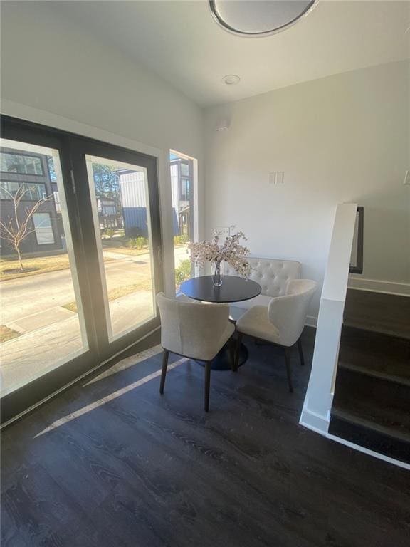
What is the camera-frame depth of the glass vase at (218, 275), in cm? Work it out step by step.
Edge pixels: (215, 260), (218, 287)
True span parallel to the image plane ≈ 28.1 cm
Apparent span = sqrt((218 - 215)^2 + (287 - 260)^2) = 27 px
Focal length ≈ 230 px
Depth = focal length * true span / apparent span = 230 * 28.1 / 27 = 239.4 cm
